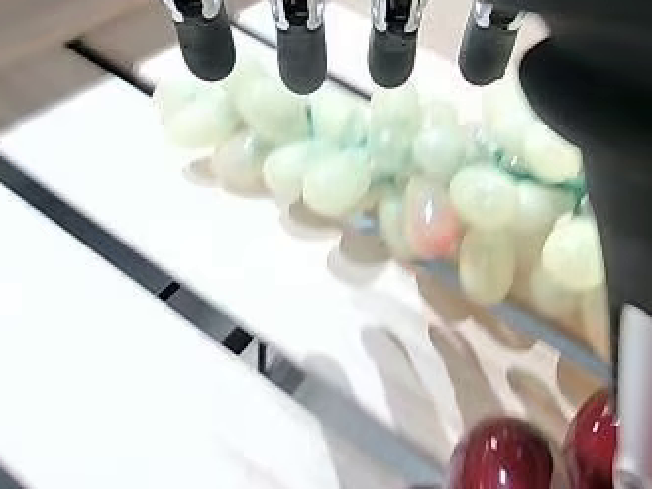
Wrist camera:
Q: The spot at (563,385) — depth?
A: Looks like 208 millimetres.
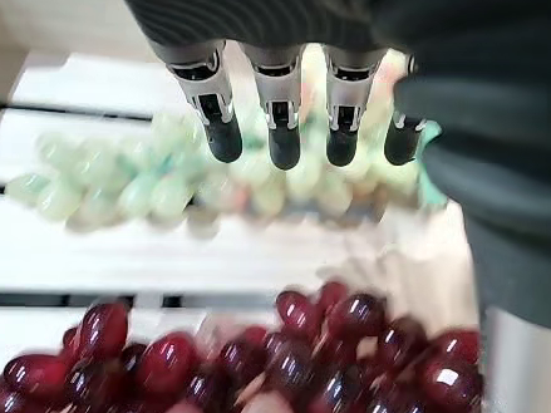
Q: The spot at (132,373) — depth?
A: Looks like 186 millimetres.
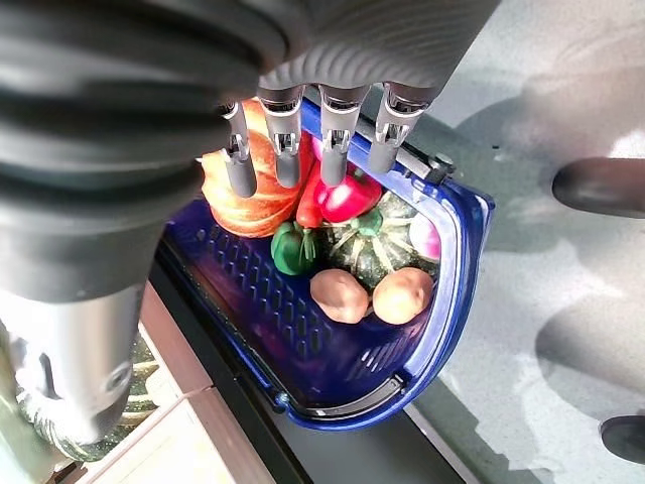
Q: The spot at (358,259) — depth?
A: Looks like 466 millimetres.
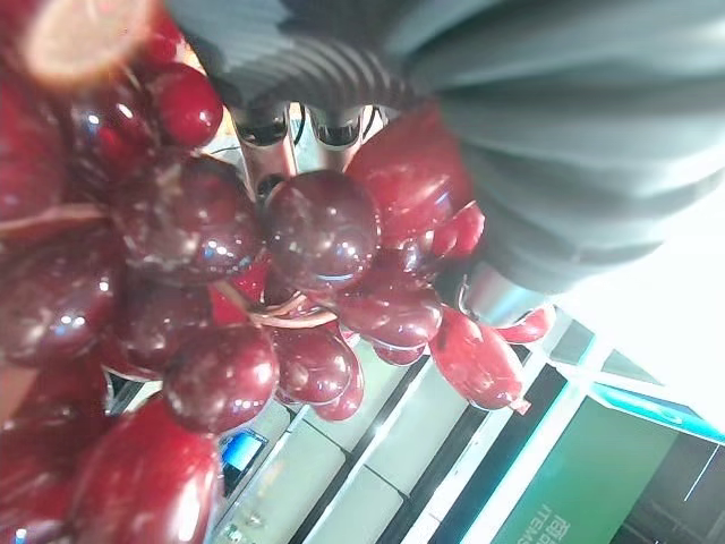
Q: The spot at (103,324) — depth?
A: Looks like 85 millimetres.
